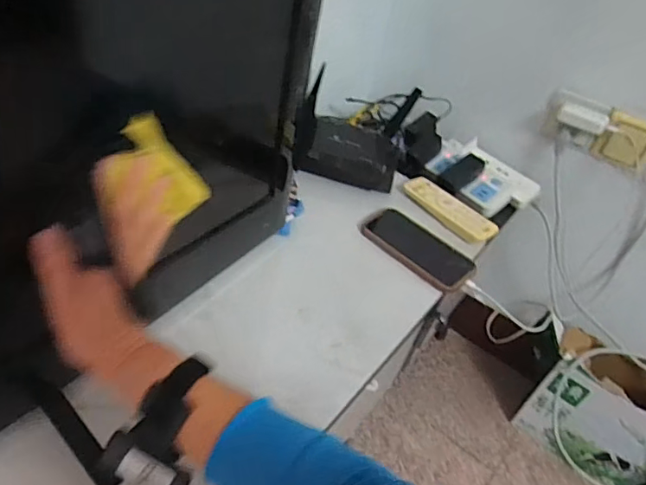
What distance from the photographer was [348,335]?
631 mm

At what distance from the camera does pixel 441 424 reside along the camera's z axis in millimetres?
1093

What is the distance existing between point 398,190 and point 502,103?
0.379 m

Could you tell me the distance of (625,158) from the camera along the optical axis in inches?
33.87

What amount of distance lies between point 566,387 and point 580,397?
3.6 centimetres

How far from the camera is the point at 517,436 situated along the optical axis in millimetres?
1091

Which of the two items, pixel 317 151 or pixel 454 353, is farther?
pixel 454 353

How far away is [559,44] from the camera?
980 mm

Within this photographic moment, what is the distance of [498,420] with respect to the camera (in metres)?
1.112

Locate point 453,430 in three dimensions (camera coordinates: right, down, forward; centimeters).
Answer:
(26.3, 38.4, 108.6)

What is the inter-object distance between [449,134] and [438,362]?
0.522m

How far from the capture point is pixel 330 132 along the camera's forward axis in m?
0.879

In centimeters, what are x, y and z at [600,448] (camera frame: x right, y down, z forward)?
(50.6, 37.7, 100.5)

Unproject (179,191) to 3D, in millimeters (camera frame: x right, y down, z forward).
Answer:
(-130, -46, 455)

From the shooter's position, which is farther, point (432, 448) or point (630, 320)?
point (630, 320)

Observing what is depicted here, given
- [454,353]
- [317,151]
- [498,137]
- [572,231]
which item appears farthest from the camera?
[454,353]

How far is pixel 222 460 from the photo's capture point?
14.35 inches

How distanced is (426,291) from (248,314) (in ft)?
0.821

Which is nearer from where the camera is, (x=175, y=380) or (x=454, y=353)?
(x=175, y=380)

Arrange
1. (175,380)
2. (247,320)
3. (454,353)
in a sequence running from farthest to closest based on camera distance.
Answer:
(454,353), (247,320), (175,380)

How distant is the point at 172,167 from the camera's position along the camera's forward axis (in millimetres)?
434

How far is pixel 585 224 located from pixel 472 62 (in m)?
0.404

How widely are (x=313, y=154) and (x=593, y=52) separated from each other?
52.5 centimetres
